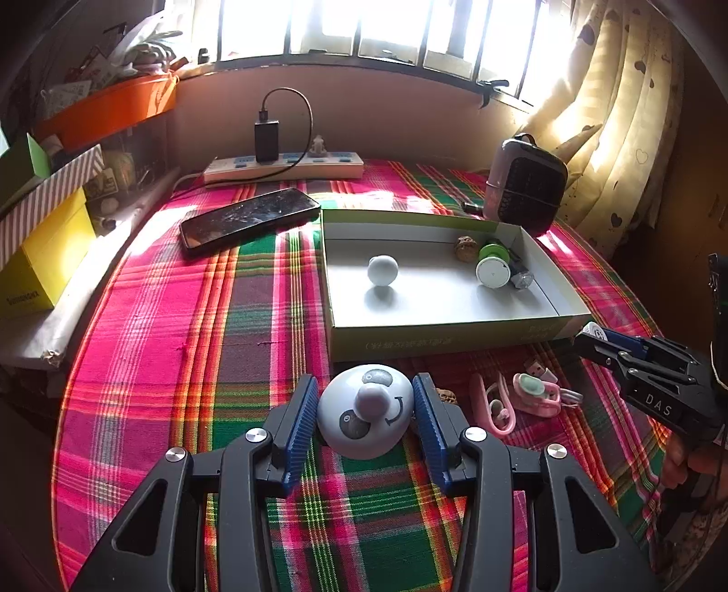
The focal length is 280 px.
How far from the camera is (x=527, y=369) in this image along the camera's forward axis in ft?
0.597

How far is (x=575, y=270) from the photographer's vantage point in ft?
1.067

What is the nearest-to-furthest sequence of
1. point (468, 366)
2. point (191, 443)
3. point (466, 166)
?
point (191, 443) → point (468, 366) → point (466, 166)

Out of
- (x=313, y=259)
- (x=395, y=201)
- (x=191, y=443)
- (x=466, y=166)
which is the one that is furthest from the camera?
(x=466, y=166)

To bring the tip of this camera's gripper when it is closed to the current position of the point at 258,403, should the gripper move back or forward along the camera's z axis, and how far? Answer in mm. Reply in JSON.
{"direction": "forward", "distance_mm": 26}

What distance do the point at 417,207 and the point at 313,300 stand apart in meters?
0.225

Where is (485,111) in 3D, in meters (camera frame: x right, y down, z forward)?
(0.285, -0.464, 0.492)

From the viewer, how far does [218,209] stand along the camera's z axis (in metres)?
0.289

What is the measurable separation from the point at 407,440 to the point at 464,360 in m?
0.077

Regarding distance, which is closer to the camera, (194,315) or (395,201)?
(194,315)

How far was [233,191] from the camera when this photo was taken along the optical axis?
13.92 inches

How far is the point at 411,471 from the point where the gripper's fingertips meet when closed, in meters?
0.064

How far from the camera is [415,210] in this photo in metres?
0.353

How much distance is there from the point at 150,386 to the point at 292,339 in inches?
4.39

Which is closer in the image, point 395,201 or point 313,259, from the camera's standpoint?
point 313,259

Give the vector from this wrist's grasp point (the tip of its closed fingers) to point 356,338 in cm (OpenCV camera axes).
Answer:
(-0.4, -1.8, 3.3)

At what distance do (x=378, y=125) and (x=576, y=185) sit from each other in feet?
2.030

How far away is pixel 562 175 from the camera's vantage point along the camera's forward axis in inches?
10.99

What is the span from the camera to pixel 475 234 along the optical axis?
0.295 m

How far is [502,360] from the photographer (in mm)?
200

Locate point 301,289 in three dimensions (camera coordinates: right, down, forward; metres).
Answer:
(-0.051, -0.016, 0.228)

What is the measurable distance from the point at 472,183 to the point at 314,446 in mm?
550

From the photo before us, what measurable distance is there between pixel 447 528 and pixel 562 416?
127mm

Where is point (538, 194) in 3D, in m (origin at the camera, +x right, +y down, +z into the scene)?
(0.235, -0.155, 0.303)

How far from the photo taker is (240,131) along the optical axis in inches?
17.55

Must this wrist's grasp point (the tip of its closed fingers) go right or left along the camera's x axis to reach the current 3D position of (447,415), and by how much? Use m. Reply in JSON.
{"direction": "right", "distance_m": 0.029}

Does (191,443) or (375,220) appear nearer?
(191,443)
